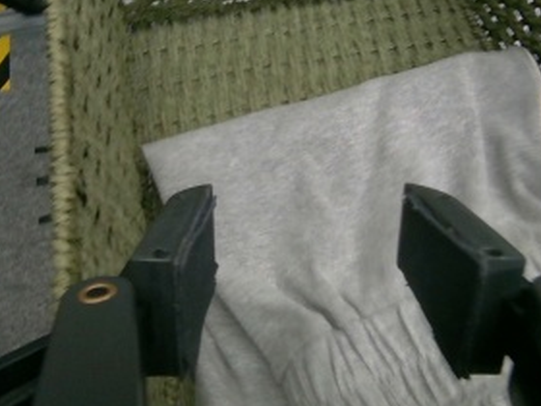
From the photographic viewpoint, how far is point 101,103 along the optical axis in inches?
7.14

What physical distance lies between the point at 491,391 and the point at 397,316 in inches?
1.94

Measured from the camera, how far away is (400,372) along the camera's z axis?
0.183 meters

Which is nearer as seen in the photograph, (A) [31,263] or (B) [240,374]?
(B) [240,374]

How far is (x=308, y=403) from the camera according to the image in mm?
177

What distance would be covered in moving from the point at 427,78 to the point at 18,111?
1006mm

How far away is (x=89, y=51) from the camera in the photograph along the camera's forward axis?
0.592ft

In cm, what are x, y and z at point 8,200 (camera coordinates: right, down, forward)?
(-56.0, -0.6, 88.3)

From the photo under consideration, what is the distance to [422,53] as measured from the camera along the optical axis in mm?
289

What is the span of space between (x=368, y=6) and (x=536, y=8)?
108mm

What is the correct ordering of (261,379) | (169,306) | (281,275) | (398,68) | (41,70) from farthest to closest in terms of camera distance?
(41,70)
(398,68)
(281,275)
(261,379)
(169,306)

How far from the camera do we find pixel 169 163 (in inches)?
8.87

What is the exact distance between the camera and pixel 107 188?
0.164 meters

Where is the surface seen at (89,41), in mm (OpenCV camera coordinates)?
(-81, -72, 184)

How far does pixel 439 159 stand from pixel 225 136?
11.9 cm

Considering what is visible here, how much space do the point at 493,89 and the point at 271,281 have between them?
163mm

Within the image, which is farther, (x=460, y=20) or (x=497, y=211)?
(x=460, y=20)

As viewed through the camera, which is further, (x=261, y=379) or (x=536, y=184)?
(x=536, y=184)

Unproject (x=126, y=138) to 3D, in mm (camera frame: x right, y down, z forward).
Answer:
(-76, -34, 219)

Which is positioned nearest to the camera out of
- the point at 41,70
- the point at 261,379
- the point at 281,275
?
the point at 261,379

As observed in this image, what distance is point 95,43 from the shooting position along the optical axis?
7.61 inches

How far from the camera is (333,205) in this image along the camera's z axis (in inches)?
8.88

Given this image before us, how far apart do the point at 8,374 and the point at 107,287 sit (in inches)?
0.74
